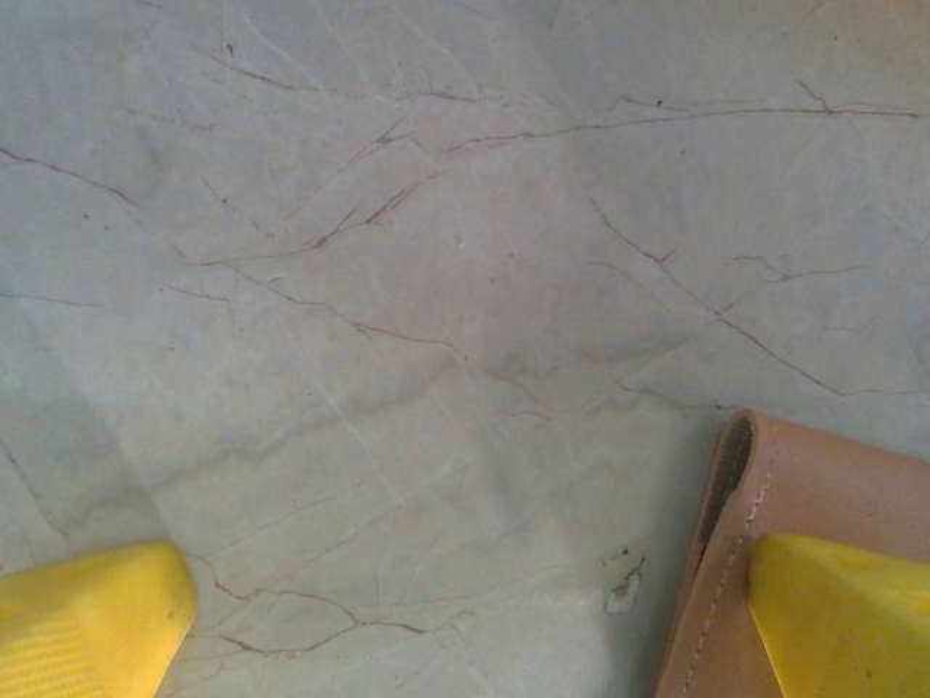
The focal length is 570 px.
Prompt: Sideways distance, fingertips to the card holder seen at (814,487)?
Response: About 2.2 in to the right, I think.

